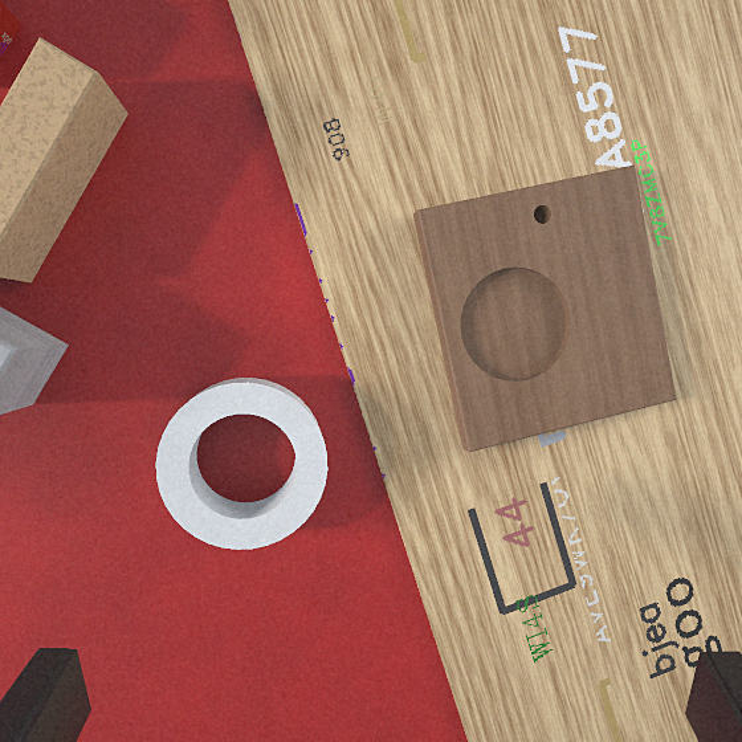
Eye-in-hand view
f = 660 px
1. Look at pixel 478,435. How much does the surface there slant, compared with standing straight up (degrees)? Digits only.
90
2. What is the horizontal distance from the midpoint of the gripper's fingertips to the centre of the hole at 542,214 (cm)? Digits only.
11.7
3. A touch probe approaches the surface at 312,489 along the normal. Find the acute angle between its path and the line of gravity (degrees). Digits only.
0
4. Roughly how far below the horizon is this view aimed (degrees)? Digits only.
82
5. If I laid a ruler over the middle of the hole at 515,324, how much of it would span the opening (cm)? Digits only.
3.7
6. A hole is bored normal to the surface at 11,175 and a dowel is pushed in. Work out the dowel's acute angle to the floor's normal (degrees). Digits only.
0
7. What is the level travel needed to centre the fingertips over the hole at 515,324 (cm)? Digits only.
8.4
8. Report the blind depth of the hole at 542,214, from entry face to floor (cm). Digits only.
0.6
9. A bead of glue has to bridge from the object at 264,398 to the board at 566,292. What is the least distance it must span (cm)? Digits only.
4.5
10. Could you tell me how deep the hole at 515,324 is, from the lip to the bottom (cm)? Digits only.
0.4
